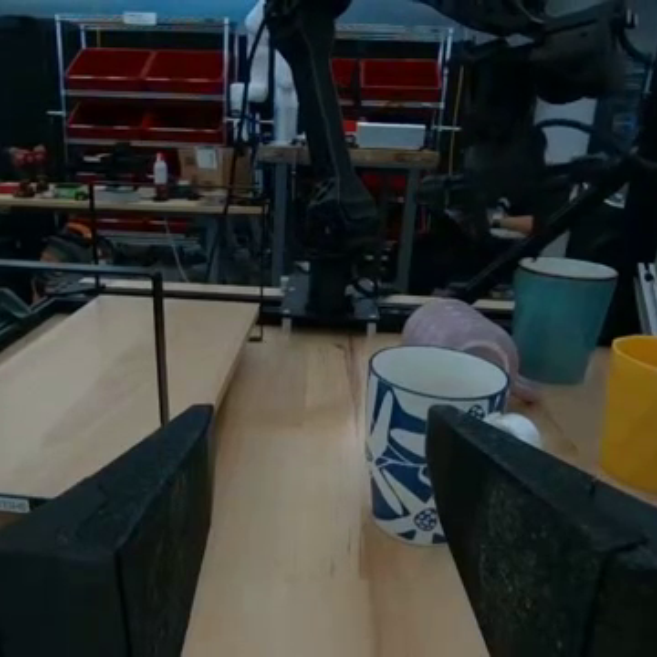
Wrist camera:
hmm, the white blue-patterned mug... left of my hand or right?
For the white blue-patterned mug, it's right.

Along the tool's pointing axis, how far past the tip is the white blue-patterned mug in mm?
Around 233 mm to go.

